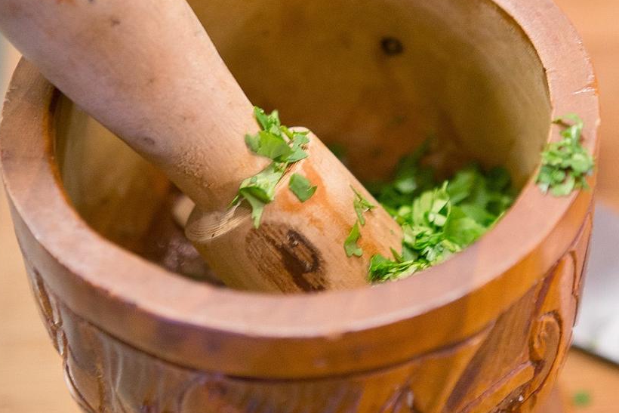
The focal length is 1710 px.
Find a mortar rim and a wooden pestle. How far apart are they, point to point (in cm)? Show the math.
Mortar rim: pixel (312, 315), depth: about 31.7 cm
Wooden pestle: pixel (124, 44), depth: about 34.5 cm
Gap across the image: about 6.5 cm
Depth gap = 34.5 - 31.7 = 2.8 cm
Distance = sqrt(gap across the image^2 + depth gap^2) = sqrt(6.5^2 + 2.8^2) = 7.1 cm
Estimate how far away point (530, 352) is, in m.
0.34
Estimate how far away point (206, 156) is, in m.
0.37
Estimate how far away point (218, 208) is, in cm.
37.6
